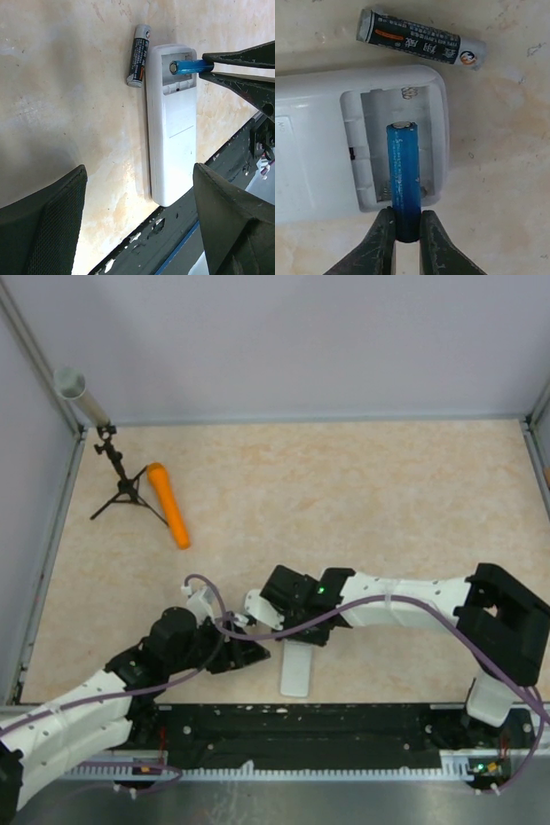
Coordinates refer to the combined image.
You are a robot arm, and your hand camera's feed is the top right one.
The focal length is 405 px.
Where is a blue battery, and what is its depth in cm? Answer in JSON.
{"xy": [403, 173], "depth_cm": 13.2}
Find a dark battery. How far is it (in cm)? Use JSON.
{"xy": [419, 40], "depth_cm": 12.7}
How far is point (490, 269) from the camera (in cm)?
20.4
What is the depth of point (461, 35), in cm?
13.7
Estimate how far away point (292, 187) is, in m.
0.141
